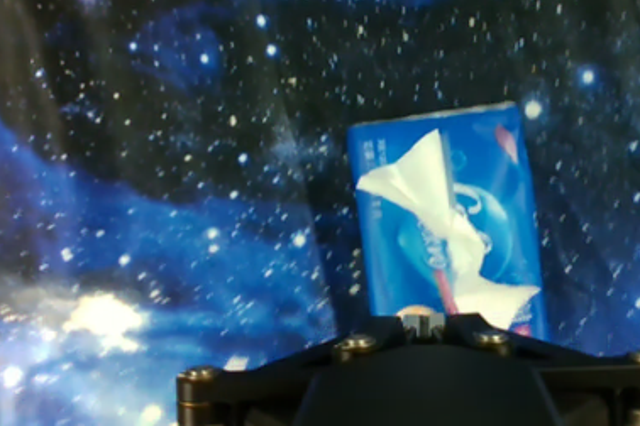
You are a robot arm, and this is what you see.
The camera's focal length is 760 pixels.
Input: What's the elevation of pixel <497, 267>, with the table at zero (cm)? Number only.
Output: 5.5
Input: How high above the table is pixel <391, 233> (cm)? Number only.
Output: 4.8
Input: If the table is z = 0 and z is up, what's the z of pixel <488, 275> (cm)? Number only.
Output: 5.8
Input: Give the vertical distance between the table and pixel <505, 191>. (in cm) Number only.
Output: 4.7
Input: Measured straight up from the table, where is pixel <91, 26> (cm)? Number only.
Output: 0.0
